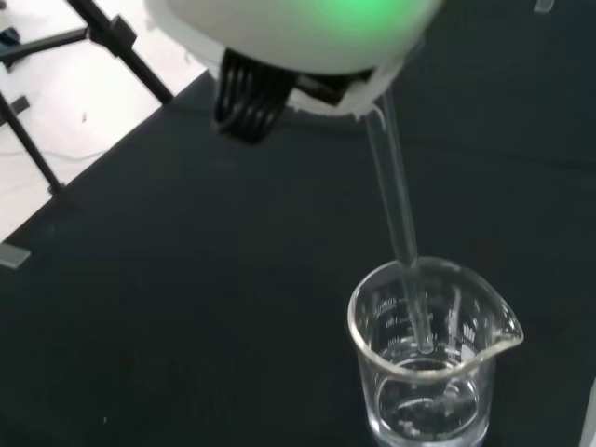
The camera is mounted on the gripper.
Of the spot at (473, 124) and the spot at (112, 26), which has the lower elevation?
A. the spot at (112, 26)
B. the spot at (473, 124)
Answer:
B
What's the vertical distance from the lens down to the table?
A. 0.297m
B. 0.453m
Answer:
A
